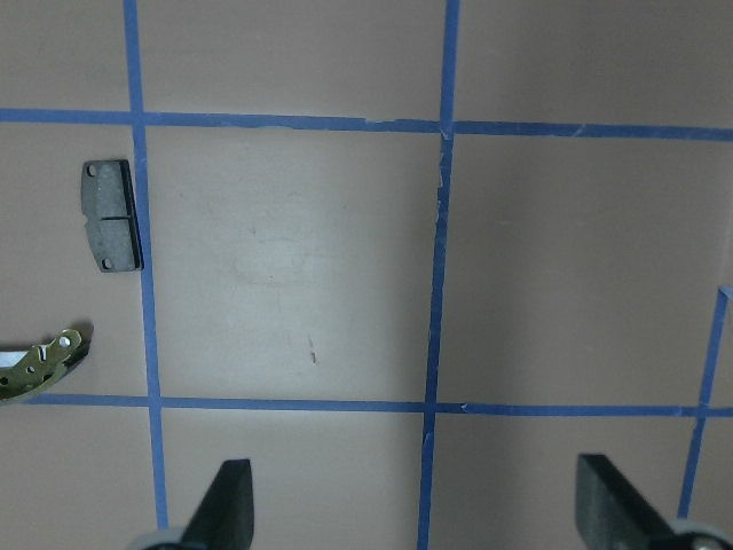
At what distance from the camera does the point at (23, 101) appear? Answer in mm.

Somewhere near 409 mm.

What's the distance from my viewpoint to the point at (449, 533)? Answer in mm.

Looks like 496 mm.

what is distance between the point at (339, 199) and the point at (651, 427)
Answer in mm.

~341 mm

